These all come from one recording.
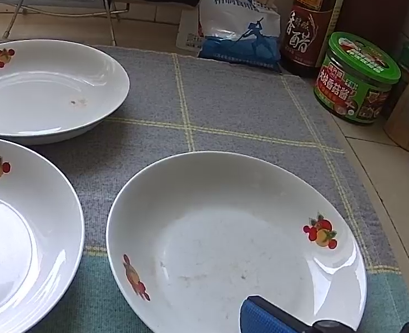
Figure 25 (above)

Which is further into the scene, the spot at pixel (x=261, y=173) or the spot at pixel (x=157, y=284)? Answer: the spot at pixel (x=261, y=173)
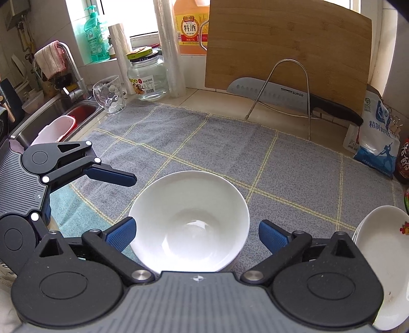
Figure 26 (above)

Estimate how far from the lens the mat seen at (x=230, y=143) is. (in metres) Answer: approx. 0.352 metres
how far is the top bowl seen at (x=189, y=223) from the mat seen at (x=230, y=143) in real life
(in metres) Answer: approx. 0.195 metres
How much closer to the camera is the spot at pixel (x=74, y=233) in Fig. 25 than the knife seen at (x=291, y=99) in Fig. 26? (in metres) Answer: 0.085 metres
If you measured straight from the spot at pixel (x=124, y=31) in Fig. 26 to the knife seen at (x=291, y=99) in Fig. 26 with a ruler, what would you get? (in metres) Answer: approx. 0.494 metres
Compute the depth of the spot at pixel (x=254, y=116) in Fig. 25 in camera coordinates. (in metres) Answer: approx. 0.453 metres
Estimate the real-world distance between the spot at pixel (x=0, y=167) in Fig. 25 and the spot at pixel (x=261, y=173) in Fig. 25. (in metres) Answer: approx. 0.204 metres
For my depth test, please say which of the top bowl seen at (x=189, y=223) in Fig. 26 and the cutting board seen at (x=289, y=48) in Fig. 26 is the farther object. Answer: the cutting board
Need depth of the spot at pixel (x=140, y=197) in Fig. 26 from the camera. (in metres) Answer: approx. 0.186 metres
